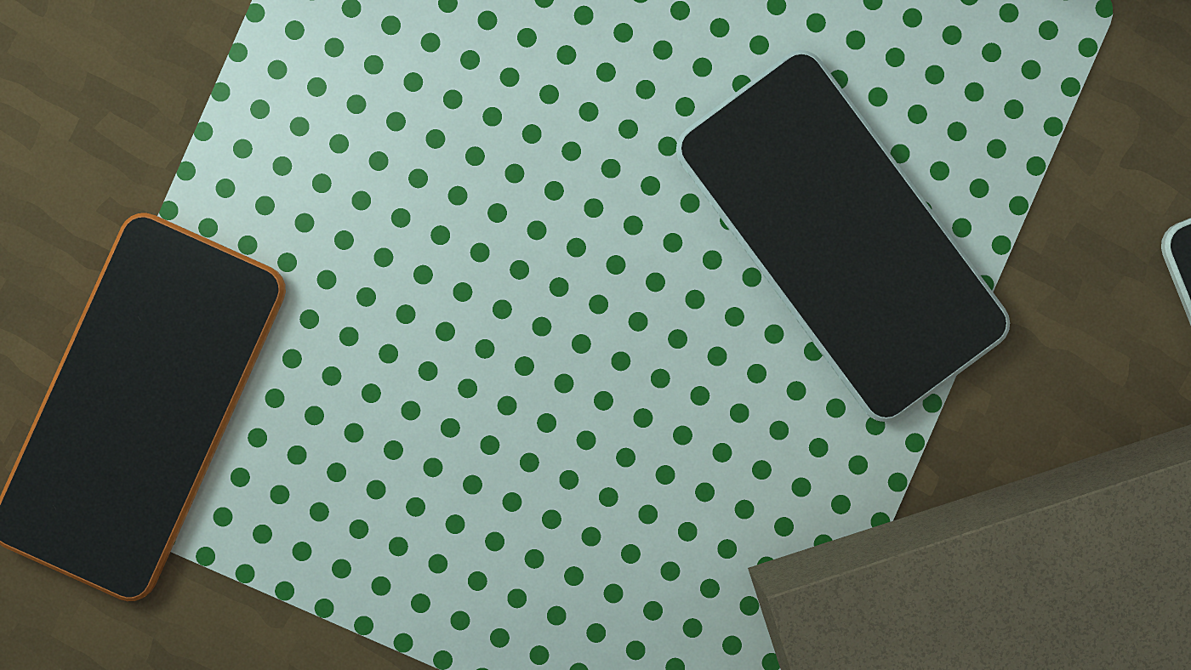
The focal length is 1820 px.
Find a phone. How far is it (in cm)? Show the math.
Position in the image: (138, 406)
Edges: (62, 573), (212, 241)
Span in the image = √((212 − 62)² + (573 − 241)²) = 364 px
Physical span ≈ 15.7 cm
Depth = focal length × physical span ÷ span in the image = 1820 × 15.7 ÷ 364 = 78.5 cm
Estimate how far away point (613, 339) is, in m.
0.792
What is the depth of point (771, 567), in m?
0.772
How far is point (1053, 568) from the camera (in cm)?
70.2
